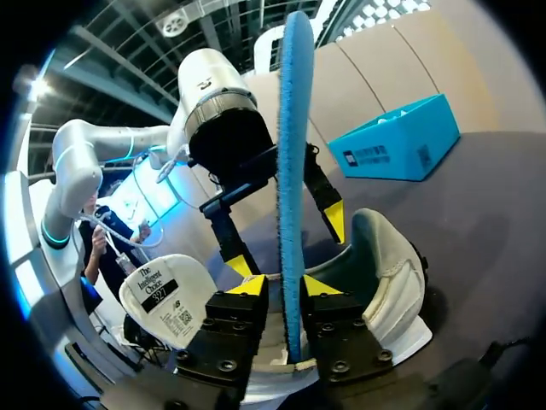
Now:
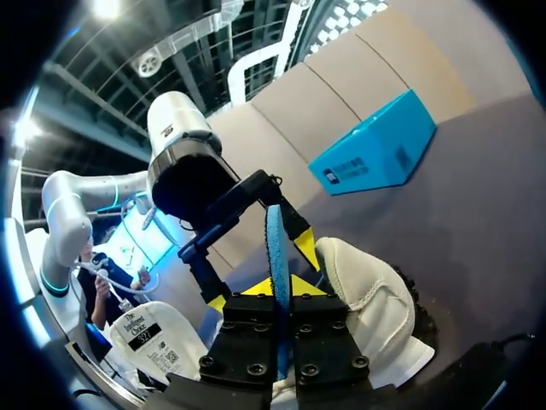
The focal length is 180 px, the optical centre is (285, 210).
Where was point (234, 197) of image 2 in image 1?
[268, 159]
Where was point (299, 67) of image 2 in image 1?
[330, 47]
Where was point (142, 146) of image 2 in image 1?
[158, 104]
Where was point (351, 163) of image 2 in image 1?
[373, 150]
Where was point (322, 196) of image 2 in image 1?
[338, 176]
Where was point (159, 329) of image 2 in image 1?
[176, 286]
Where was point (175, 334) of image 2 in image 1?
[192, 291]
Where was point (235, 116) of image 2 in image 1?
[257, 84]
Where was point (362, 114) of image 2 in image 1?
[387, 106]
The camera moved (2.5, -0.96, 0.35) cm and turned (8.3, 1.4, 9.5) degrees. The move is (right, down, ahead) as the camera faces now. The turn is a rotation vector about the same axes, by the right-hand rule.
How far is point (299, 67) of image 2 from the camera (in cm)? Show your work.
Same point in image 1: (330, 47)
Lens distortion: too large to triangulate
Depth by eye ≈ 158.3 cm
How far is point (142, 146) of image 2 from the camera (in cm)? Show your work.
Same point in image 1: (158, 104)
Lens distortion: too large to triangulate
Depth by eye ≈ 413.0 cm
